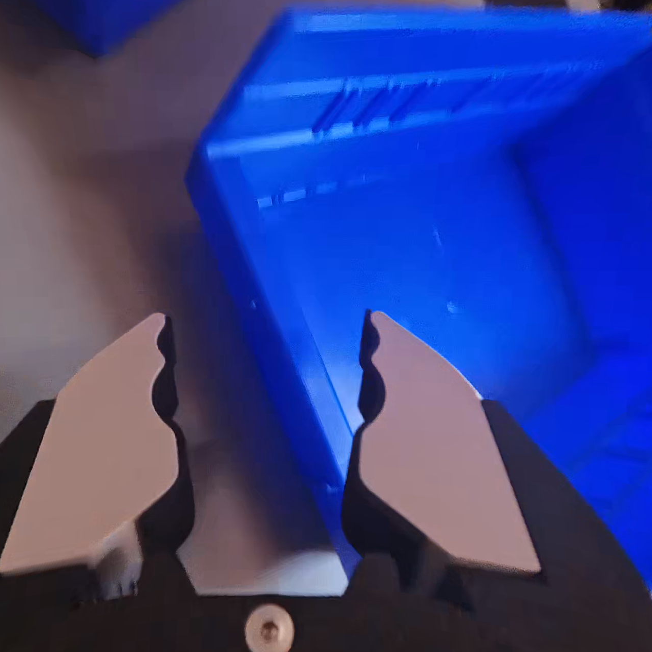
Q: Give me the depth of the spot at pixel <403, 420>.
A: Maybe 88mm.
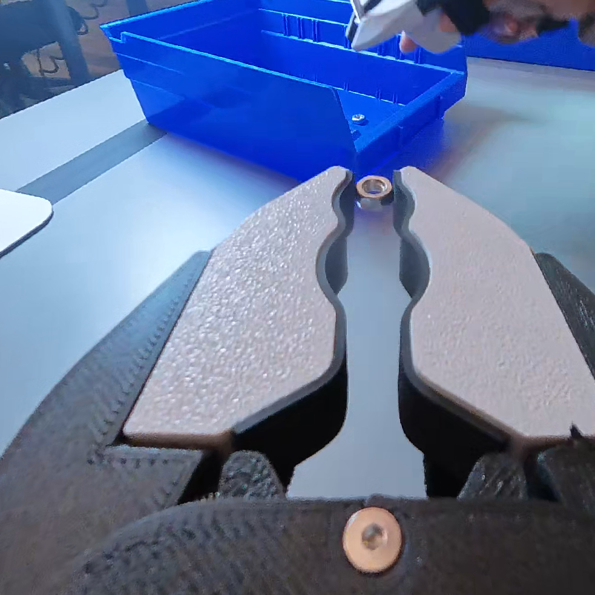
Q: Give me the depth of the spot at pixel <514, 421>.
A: Maybe 66mm.
